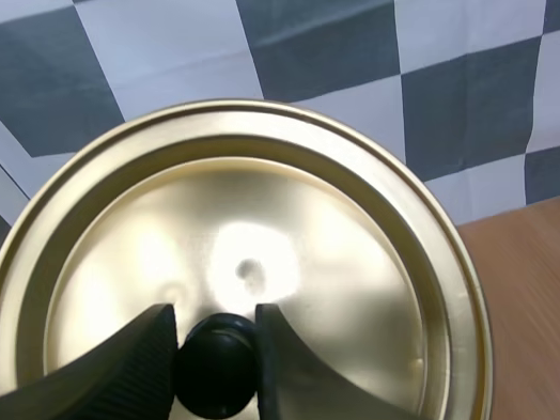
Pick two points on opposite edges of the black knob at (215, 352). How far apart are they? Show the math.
True span ≈ 2.8 cm
Edge pixels: (215, 314), (215, 419)
Span in the image = 419 - 314 = 105 px
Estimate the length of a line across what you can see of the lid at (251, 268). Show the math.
True span ≈ 16.4 cm
Edge pixels: (8, 235), (483, 301)
Span in the image = sqrt((483 - 8)^2 + (301 - 235)^2) = 480 px
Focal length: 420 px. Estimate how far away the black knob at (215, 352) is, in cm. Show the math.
Distance from the camera = focal length * true span / span in the image = 420 * 2.8 / 105 = 11.2 cm
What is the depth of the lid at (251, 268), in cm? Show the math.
Distance from the camera = focal length * true span / span in the image = 420 * 16.4 / 480 = 14.3 cm
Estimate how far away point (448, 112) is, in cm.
49.1
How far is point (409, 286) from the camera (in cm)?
14.6
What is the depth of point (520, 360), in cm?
41.5
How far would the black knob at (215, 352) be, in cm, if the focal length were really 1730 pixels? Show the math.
Distance from the camera = focal length * true span / span in the image = 1730 * 2.8 / 105 = 46.1 cm
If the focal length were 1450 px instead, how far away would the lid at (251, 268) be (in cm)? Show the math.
Distance from the camera = focal length * true span / span in the image = 1450 * 16.4 / 480 = 49.5 cm
